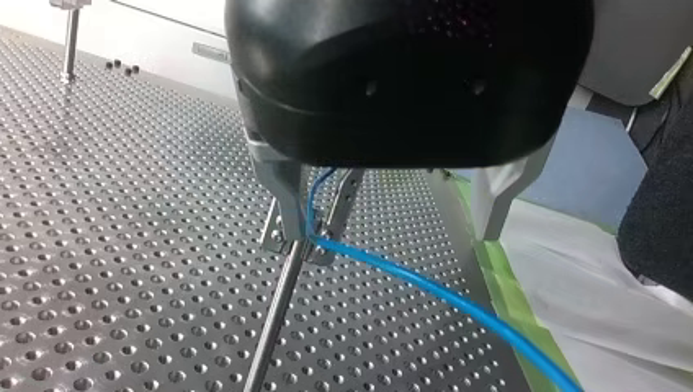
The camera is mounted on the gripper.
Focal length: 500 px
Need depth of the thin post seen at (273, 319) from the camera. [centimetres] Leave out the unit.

22.3

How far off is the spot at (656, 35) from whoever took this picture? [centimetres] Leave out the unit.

116.7

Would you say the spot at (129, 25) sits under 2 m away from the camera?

yes

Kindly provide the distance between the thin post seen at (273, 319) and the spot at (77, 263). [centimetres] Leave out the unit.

17.7

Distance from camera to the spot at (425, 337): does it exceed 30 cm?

yes

